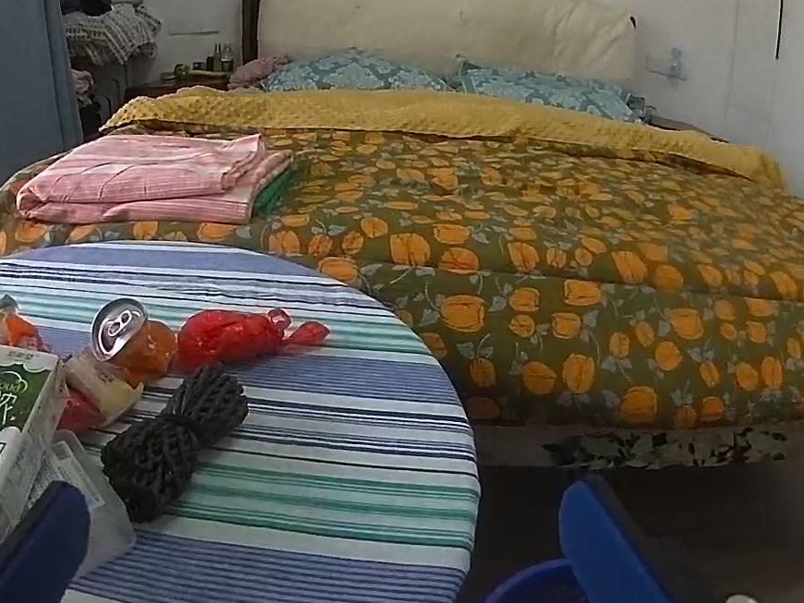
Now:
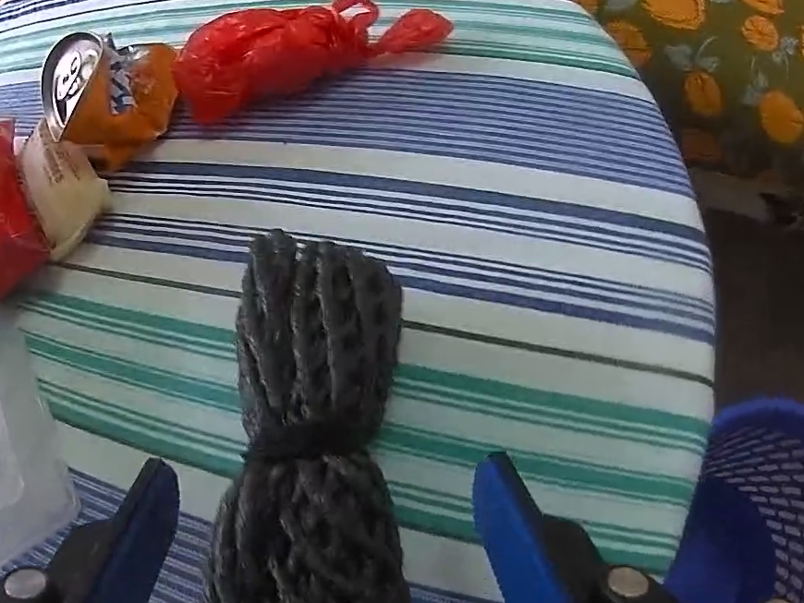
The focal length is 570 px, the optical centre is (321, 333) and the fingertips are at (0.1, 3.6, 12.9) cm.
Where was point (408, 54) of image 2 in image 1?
[304, 346]
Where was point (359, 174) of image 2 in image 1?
[279, 400]
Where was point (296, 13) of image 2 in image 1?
[248, 315]
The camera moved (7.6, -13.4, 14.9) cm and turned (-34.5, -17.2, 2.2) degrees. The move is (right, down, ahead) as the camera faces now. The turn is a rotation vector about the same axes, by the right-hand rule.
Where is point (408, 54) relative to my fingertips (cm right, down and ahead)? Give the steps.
Same point in image 1: (304, 346)
Lens distortion: too large to triangulate
Estimated depth ~ 24.3 cm
Right of the camera ~ 4.1 cm
Down from the camera ~ -13.1 cm
Offset = (right, down, depth) - fingertips = (4.1, -13.1, 24.3) - (0.1, 3.6, 12.9) = (4.0, -16.7, 11.4) cm
Would closing now pinch that exact spot? no
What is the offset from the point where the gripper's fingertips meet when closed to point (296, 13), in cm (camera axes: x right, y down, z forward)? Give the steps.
Same point in image 1: (248, 315)
Lens distortion: large, but it has little effect on this depth
Corrected for the turn = (248, 315) rotated by (34.5, 17.2, -2.2) degrees = (421, -91)
Parallax in x = 421 - 296 = 125 px
Pixels from centre = 421 - 321 = 100 px
Depth = (focal length * move right - pixels from centre * move ahead) / parallax = (570 * 7.6 - 100 * 14.9) / 125 = (4332 - 1490) / 125 = 2842 / 125 = 22.7 cm
Right of the camera ~ -1.1 cm
Down from the camera ~ -14.4 cm
Offset = (right, down, depth) - fingertips = (-1.1, -14.4, 22.7) - (0.1, 3.6, 12.9) = (-1.2, -18.0, 9.8) cm
Would closing now pinch that exact spot? no
